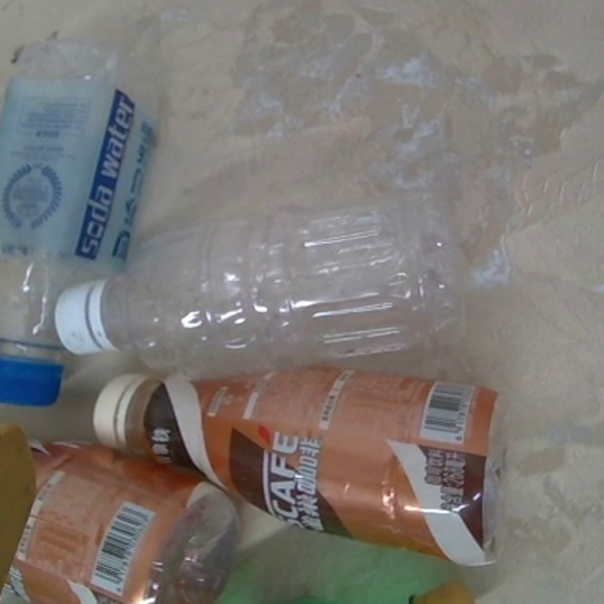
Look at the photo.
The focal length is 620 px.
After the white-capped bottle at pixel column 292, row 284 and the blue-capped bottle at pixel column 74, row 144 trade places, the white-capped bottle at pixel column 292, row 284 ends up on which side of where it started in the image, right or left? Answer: left
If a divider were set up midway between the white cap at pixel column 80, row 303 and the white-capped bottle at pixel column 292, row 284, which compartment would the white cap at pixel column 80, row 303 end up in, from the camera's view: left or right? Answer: left
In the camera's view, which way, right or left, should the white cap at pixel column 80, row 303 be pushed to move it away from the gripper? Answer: left
